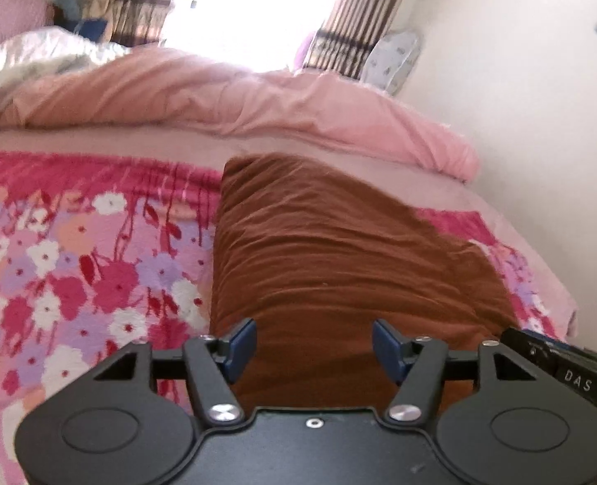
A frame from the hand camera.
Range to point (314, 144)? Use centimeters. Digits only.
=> 70.9
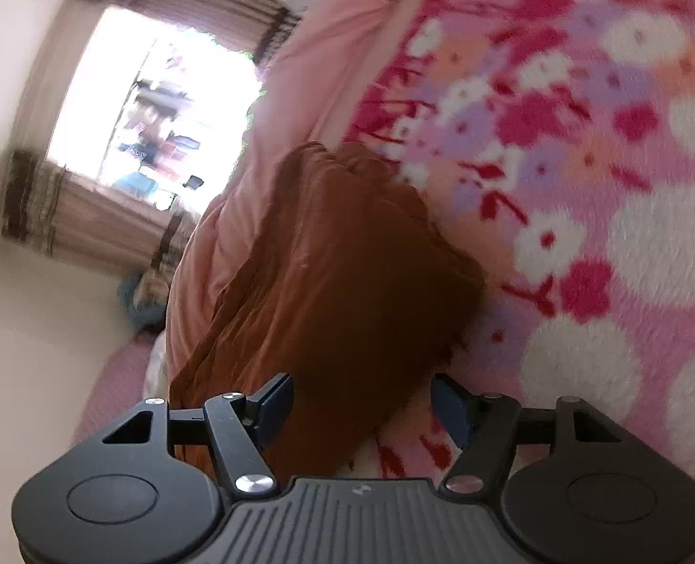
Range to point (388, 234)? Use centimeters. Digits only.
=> 14.4
